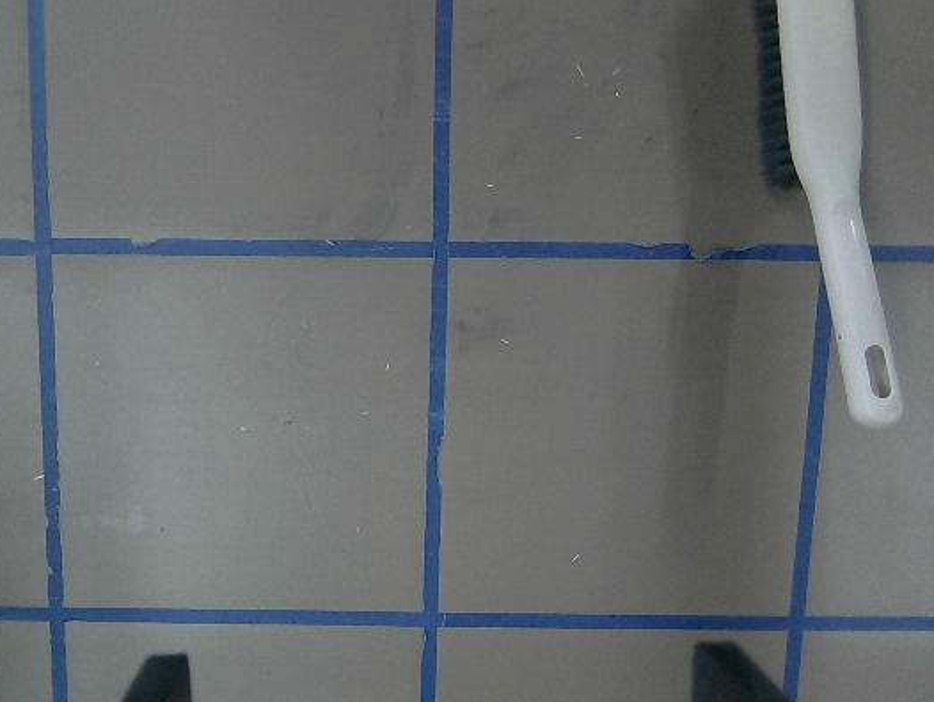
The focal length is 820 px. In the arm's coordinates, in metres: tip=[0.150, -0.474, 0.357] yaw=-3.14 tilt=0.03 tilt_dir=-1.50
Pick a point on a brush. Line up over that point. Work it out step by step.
Brush: pixel (824, 155)
Where the gripper would land: (400, 423)
Error right in the image ≈ 0.230 m
Error up in the image ≈ 0.148 m
Image right, in the arm's axes = (cos(yaw), sin(yaw)) = (cos(-3.14), sin(-3.14)) = (-1.000, -0.002)
Image up, in the arm's axes = (-sin(yaw), cos(yaw)) = (0.002, -1.000)
Move = error right × image right + error up × image up = 0.230 × (-1.000, -0.002) + 0.148 × (0.002, -1.000) = (-0.230, -0.148) m
Goal = tip + move = (0.150, -0.474) + (-0.230, -0.148) = (-0.080, -0.622) m
Length of the move = √((-0.230)² + (-0.148)²) = 0.274 m
Lined up before the move (within 0.02 m)? 0.274 ≥ 0.02, so no
